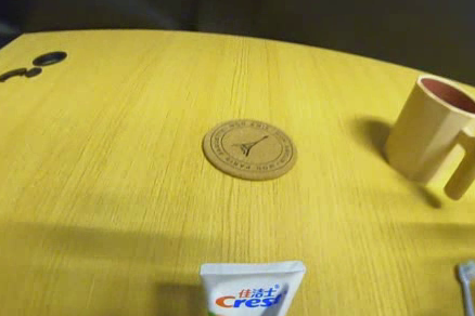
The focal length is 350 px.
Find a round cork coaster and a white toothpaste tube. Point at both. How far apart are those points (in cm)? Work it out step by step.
Round cork coaster: pixel (249, 149), depth ≈ 32.3 cm
White toothpaste tube: pixel (251, 310), depth ≈ 14.5 cm
Difference across the image ≈ 11.1 cm
Depth difference = 32.3 − 14.5 = 17.8 cm
Distance = √(difference across the image² + depth difference²) = √(11.1² + 17.8²) = 21.0 cm
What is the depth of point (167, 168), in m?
0.293
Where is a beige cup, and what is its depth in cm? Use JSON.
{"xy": [433, 134], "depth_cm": 29.0}
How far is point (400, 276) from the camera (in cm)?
25.0
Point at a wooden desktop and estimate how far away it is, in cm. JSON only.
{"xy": [23, 239], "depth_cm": 21.9}
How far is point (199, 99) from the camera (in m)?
0.376
